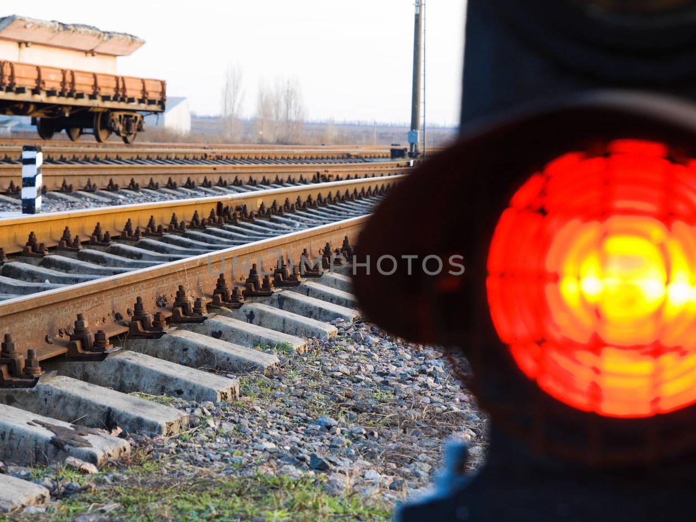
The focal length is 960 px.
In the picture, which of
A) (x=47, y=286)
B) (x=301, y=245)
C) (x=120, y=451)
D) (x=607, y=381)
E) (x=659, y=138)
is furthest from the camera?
(x=301, y=245)

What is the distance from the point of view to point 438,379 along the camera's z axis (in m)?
5.02

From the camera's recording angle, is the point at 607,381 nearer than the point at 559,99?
No

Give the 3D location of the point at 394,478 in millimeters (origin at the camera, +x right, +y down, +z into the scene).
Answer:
(165, 772, 3422)

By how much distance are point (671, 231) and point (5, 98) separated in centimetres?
2359

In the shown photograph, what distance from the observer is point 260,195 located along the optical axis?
1079 cm

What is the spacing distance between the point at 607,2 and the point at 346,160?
24.4 meters

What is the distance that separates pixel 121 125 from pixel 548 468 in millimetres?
28479

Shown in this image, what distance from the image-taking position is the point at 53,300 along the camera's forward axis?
15.2 feet

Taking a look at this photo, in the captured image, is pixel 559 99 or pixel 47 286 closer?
pixel 559 99

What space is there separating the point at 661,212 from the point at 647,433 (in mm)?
210

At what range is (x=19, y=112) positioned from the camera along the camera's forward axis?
83.5 feet

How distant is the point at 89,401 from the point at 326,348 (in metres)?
1.83

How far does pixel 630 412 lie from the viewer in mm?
924

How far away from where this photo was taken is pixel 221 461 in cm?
349

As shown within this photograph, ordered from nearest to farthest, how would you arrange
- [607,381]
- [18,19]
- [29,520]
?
[607,381] < [29,520] < [18,19]

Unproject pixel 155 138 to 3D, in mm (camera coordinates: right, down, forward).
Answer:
(-8315, -5282, 41421)

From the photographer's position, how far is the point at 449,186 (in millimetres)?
972

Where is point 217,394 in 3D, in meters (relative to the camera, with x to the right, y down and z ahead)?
(-0.58, 0.59, 4.23)

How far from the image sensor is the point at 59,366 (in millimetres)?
4449

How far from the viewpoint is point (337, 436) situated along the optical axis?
3.85 metres

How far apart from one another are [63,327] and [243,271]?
88.3 inches

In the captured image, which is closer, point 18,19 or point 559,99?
point 559,99
